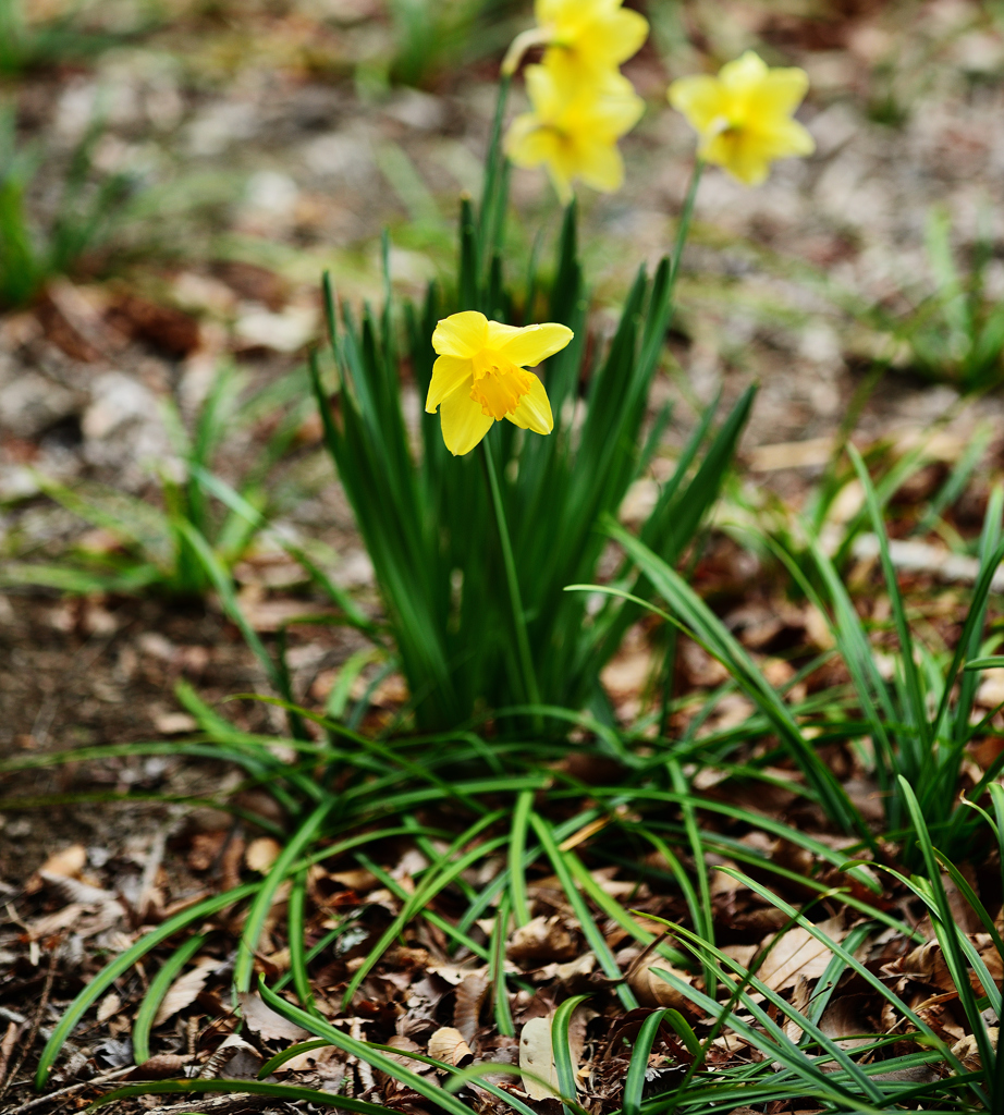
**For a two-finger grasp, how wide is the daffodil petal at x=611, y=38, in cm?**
The daffodil petal at x=611, y=38: about 2.5 cm.

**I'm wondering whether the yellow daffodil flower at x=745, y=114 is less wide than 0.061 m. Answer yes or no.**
No.

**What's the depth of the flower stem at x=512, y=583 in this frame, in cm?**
It's about 63.0 cm away.

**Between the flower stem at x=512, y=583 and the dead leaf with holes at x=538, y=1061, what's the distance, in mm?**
My estimate is 209 mm.

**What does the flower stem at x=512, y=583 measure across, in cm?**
Roughly 0.5 cm.

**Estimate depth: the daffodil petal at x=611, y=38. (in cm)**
Roughly 65.3 cm.

